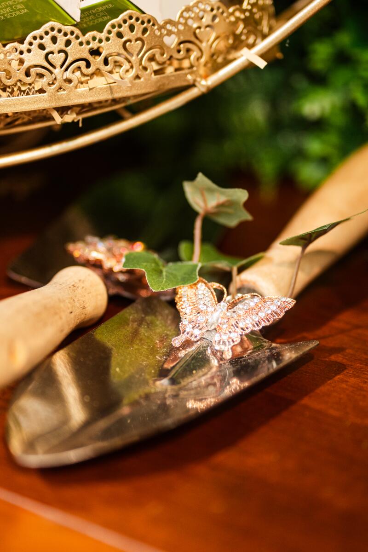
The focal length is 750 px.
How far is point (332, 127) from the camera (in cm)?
50.5
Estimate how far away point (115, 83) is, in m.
0.34
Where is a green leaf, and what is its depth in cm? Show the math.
Location: (216, 256)
Edges: (179, 250), (256, 262)
Apparent size = √((256 - 179)² + (262 - 250)²) = 78 px
Real size ≈ 4.0 cm
Depth = focal length × real size / apparent size = 750 × 4.0 / 78 = 38.5 cm
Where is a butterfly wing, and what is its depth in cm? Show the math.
Location: (248, 319)
Edges: (213, 342), (287, 297)
Apparent size = √((287 - 213)² + (342 - 297)²) = 87 px
Real size ≈ 3.7 cm
Depth = focal length × real size / apparent size = 750 × 3.7 / 87 = 31.9 cm
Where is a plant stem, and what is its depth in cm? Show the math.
Location: (296, 271)
Edges: (288, 296), (306, 243)
Apparent size = √((306 - 288)² + (296 - 243)²) = 56 px
Real size ≈ 2.6 cm
Depth = focal length × real size / apparent size = 750 × 2.6 / 56 = 34.8 cm
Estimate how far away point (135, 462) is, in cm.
28.4
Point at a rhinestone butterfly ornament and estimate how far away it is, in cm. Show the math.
Location: (224, 314)
Edges: (181, 317), (295, 303)
Apparent size = √((295 - 181)² + (317 - 303)²) = 115 px
Real size ≈ 5.0 cm
Depth = focal length × real size / apparent size = 750 × 5.0 / 115 = 32.6 cm
